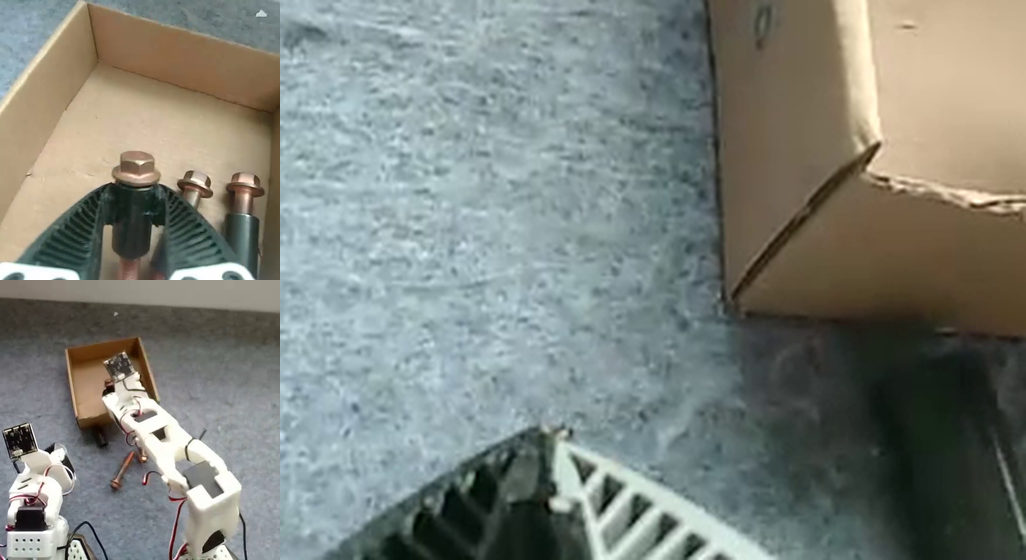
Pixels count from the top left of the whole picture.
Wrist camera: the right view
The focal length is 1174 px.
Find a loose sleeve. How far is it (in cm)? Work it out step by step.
Pixel: (962, 474)
Endpoints: (900, 488), (1011, 454)
Size in the image = √((1011 - 900)² + (488 - 454)²) = 116 px
Real size ≈ 1.7 cm
Distance from the camera = focal length · real size / size in the image = 1174 · 1.7 / 116 = 17.2 cm
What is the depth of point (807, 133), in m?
0.165
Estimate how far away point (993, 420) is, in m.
0.184
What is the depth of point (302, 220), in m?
0.185
